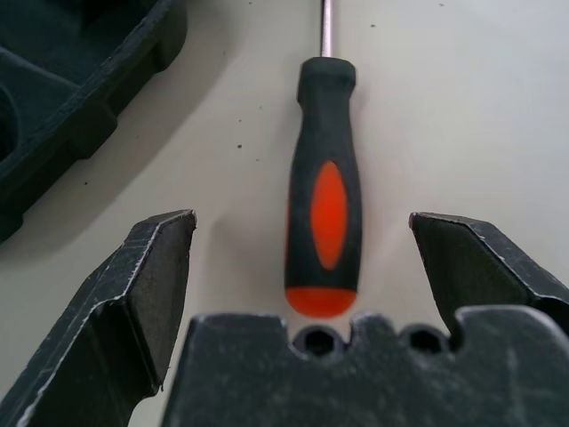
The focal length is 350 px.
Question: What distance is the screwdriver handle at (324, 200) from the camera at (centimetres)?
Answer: 11.3 cm

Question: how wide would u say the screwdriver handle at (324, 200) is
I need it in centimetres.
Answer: 2.3 cm

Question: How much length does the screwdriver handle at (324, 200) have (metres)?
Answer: 0.093 m

